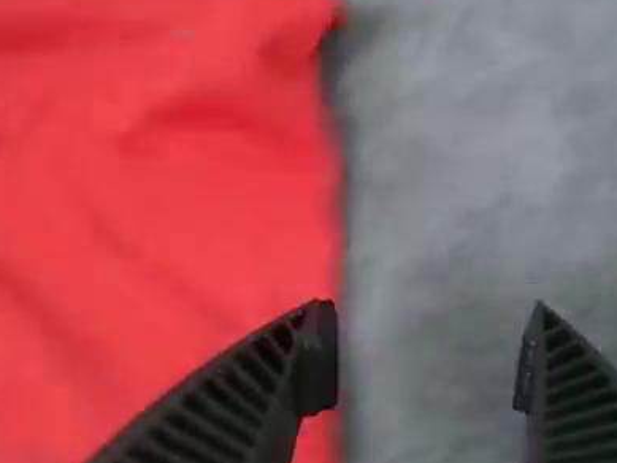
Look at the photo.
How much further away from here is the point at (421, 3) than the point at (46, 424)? By about 0.028 m.
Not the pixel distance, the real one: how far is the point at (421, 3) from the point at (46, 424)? They're about 0.154 m apart.
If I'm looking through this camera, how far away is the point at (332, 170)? 0.198 m from the camera.
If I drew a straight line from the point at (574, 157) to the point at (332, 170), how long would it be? It comes to 0.071 m.
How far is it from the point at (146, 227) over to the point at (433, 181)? Roughly 0.079 m in a straight line.
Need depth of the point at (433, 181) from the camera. The camera is 0.199 m from the point at (433, 181).
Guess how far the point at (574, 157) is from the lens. About 0.200 m from the camera.
